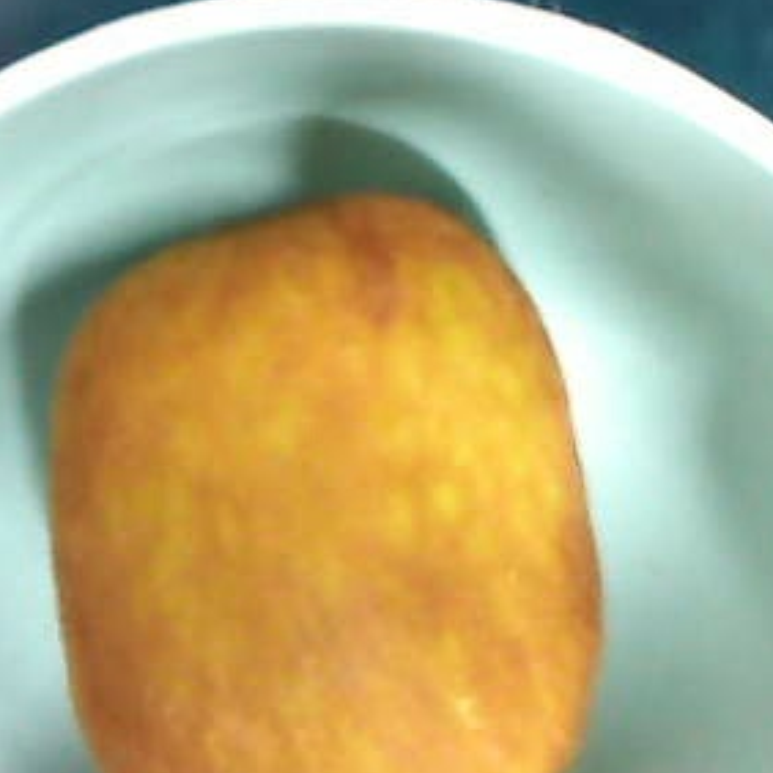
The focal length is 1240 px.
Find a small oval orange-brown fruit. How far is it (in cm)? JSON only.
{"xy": [333, 620], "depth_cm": 11.3}
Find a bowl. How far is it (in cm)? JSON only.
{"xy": [746, 333], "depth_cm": 13.6}
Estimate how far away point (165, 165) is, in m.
0.147
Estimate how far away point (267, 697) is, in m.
0.114
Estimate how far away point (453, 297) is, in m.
0.125
